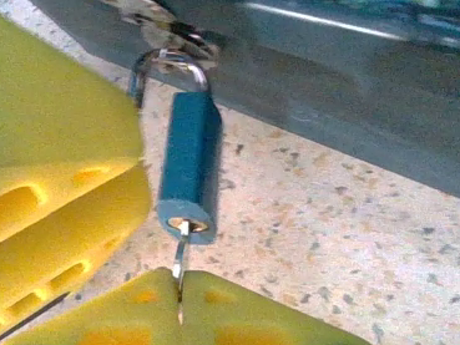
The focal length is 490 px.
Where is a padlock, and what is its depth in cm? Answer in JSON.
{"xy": [191, 167], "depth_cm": 9.2}
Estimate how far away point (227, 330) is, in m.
0.070
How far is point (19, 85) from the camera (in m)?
0.079
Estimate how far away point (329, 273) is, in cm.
12.7
